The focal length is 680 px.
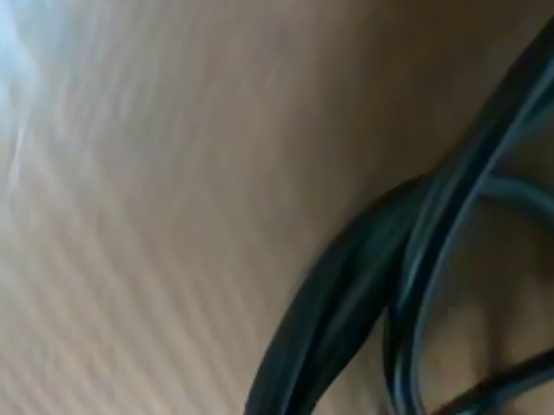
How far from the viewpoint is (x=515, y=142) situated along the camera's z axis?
0.099 m

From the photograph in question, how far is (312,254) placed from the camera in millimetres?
108

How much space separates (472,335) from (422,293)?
0.019 metres

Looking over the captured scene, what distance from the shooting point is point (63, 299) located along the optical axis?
108mm

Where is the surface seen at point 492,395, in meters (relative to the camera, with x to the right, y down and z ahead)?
(0.041, 0.036, 0.127)

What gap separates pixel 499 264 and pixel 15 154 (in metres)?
0.077

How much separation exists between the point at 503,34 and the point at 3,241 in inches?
3.05

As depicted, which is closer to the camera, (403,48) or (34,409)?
(403,48)

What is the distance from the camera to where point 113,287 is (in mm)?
108

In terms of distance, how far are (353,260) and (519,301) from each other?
0.107ft

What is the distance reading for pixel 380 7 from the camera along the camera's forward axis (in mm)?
88

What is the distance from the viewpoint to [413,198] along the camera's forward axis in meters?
0.102

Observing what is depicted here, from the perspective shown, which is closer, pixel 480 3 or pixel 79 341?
pixel 480 3

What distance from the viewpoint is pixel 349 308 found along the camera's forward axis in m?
0.109

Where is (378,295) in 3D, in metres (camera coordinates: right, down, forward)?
(0.016, 0.015, 0.110)

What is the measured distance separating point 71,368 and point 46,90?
5.2 cm

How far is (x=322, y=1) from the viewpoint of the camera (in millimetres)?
87

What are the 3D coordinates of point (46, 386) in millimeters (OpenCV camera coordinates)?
(-42, 32, 118)

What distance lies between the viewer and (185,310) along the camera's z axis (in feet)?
0.368

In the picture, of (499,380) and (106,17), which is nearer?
(106,17)
